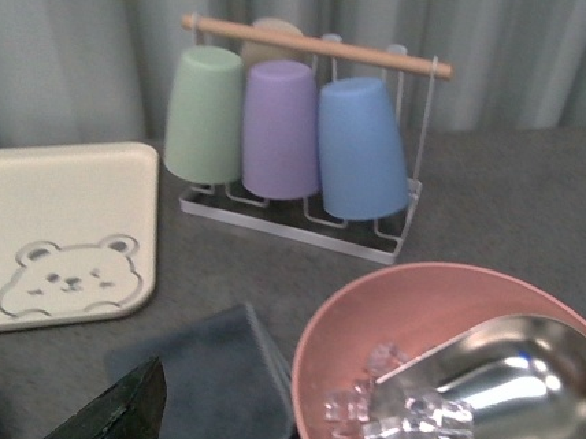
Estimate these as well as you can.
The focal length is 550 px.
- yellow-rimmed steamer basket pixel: yellow-rimmed steamer basket not found
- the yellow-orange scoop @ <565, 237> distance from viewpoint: not visible
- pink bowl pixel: <348, 324>
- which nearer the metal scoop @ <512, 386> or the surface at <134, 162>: the metal scoop @ <512, 386>
